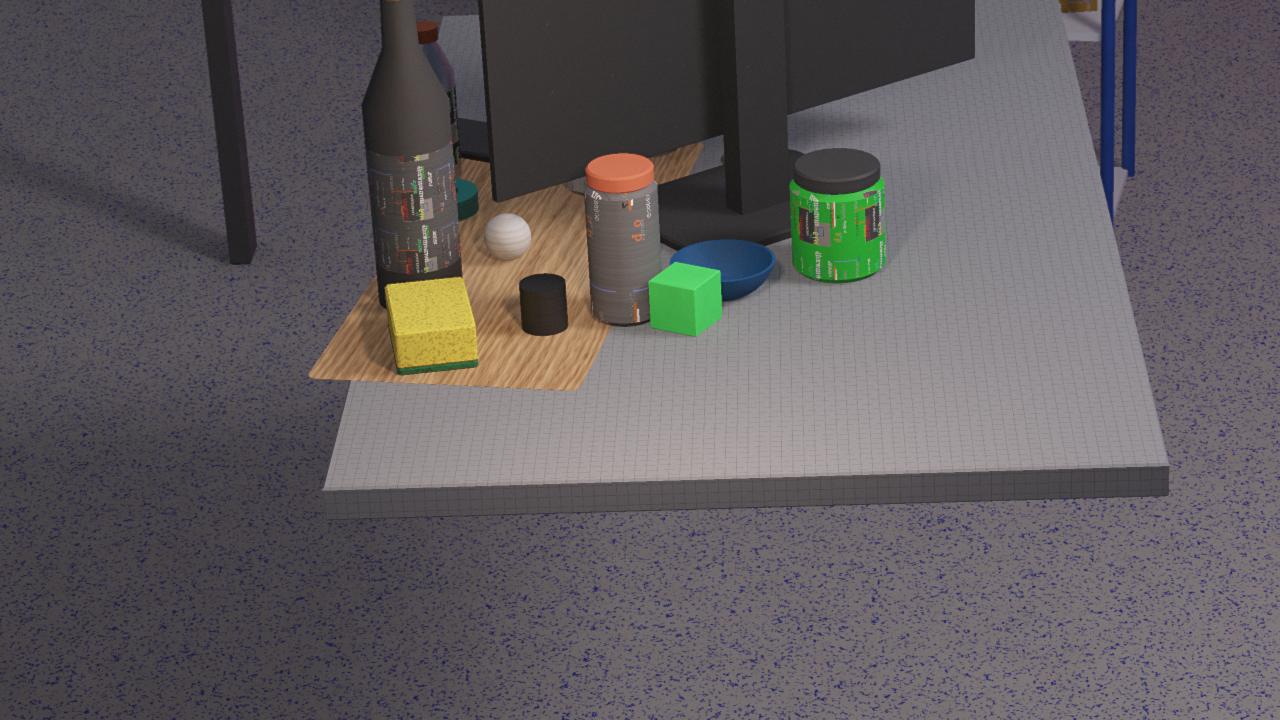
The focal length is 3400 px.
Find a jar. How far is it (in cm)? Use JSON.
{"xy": [622, 237], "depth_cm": 291.3}
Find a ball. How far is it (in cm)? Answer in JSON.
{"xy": [507, 236], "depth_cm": 307.2}
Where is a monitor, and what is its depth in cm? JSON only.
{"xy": [693, 90], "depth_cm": 309.4}
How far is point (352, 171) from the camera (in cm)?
535.9
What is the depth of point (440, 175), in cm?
295.6
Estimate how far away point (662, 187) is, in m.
3.213
